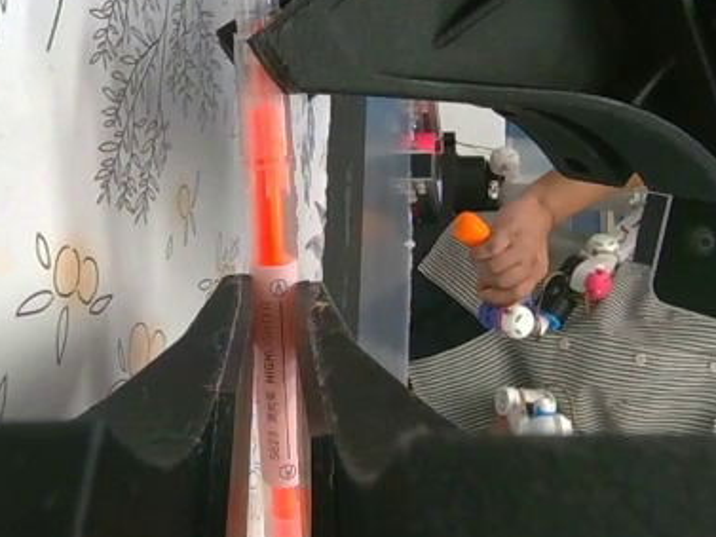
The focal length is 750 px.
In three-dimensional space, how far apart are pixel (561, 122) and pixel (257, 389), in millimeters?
99 millimeters

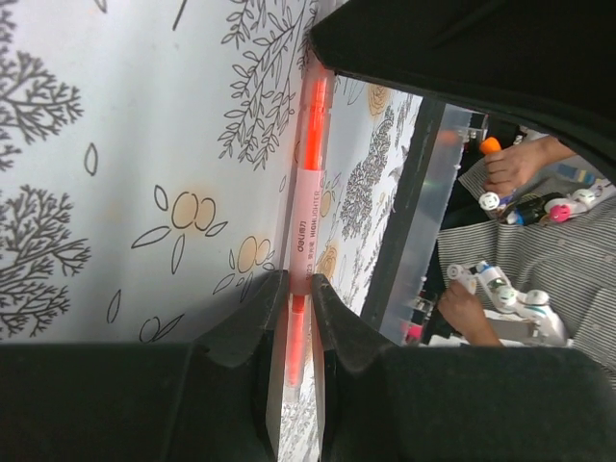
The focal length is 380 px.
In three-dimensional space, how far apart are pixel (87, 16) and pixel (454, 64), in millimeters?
88 millimeters

